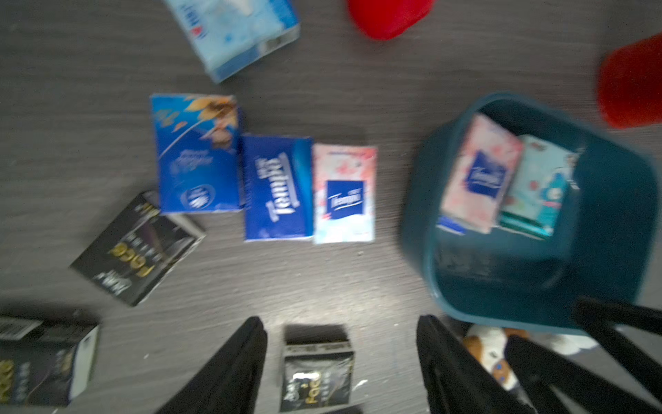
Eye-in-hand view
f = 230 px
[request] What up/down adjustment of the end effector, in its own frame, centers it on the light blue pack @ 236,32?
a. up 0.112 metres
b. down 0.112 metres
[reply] a. up 0.112 metres
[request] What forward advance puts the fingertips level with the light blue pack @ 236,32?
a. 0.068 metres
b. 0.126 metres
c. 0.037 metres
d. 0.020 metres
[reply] b. 0.126 metres
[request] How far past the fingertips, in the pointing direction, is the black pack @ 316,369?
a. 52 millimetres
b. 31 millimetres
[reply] a. 52 millimetres
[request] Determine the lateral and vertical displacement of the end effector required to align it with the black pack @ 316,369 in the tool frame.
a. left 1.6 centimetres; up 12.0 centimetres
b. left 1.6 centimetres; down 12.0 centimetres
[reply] b. left 1.6 centimetres; down 12.0 centimetres
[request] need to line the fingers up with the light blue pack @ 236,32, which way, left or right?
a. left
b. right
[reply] a. left
